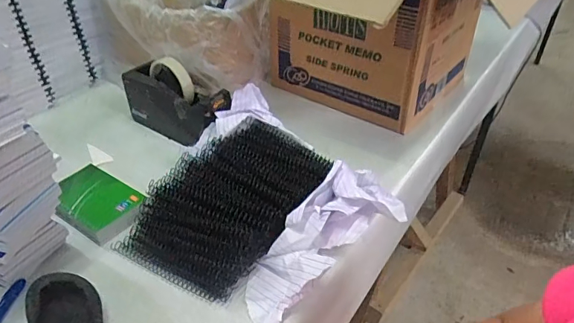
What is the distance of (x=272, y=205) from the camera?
0.508 meters

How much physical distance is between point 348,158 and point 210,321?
33.6 cm

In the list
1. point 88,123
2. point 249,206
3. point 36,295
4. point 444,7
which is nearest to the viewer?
point 36,295

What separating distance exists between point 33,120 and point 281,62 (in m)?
0.453

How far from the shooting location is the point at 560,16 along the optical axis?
6.628 feet

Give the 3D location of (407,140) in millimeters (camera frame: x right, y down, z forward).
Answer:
(199, -35, 700)

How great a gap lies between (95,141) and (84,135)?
0.121 feet

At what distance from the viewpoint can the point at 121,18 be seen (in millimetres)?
717

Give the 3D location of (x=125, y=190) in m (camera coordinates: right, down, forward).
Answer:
(-0.217, 0.039, 0.565)

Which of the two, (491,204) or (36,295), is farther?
(491,204)

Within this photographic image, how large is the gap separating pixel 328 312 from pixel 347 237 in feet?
0.340

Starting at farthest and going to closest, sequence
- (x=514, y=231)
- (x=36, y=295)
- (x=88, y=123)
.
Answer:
(x=514, y=231)
(x=88, y=123)
(x=36, y=295)

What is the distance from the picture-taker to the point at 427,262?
1.419 meters

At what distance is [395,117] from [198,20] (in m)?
0.357

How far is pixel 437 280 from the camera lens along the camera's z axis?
1380 millimetres

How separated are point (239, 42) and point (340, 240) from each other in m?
0.402

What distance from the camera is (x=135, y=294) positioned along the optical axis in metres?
0.465

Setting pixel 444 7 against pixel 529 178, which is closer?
pixel 444 7

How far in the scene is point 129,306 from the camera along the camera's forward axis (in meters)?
0.452

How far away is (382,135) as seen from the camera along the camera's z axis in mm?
715

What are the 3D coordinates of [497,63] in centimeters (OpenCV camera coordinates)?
(46.6, -21.6, 93.2)

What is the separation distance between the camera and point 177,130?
2.178 ft

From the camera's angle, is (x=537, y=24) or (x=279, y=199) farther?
(x=537, y=24)
